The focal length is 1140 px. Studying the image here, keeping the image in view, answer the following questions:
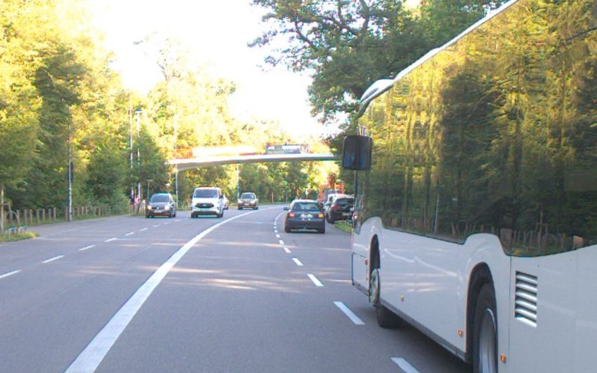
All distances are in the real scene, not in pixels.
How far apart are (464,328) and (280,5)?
47430mm

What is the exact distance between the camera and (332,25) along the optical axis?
2258 inches

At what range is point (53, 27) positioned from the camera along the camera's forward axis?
6963cm

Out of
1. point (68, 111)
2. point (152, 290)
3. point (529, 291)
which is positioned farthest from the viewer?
point (68, 111)

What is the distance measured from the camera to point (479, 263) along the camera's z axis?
8.70 meters

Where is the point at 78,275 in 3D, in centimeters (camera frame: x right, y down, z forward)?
(-421, 161, 2162)

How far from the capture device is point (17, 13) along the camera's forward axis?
62.6 m

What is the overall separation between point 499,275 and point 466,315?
1.14m

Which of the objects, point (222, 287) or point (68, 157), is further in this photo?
point (68, 157)

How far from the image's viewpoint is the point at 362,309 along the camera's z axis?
16041 millimetres

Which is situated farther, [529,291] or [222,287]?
[222,287]

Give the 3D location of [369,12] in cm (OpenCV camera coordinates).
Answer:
(328, -781, 5396)

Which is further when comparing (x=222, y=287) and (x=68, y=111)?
(x=68, y=111)

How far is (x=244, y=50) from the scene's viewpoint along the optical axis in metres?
57.2

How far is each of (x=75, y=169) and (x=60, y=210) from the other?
5.44 meters

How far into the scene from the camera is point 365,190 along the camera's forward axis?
51.2ft

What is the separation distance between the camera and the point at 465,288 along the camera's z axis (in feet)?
29.9

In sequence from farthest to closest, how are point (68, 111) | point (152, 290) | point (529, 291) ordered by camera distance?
point (68, 111)
point (152, 290)
point (529, 291)

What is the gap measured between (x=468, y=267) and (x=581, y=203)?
2871 millimetres

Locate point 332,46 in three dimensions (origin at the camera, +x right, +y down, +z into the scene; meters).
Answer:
(1.60, -6.34, 54.33)

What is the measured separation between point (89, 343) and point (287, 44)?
4963 cm

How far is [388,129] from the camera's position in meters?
13.8

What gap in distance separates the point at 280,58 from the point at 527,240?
169ft
